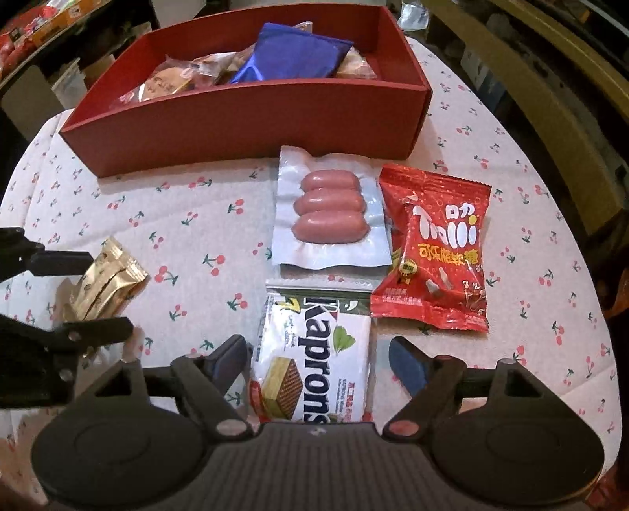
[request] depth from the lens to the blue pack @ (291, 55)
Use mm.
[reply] Approximately 173mm
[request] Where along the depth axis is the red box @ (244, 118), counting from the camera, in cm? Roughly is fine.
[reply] Approximately 17cm
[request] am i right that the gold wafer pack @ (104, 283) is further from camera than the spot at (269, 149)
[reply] No
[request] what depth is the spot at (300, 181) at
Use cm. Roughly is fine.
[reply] Approximately 19cm
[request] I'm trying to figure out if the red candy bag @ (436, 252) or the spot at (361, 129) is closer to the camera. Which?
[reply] The red candy bag @ (436, 252)
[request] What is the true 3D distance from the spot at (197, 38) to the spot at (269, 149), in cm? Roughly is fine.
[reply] Approximately 21cm
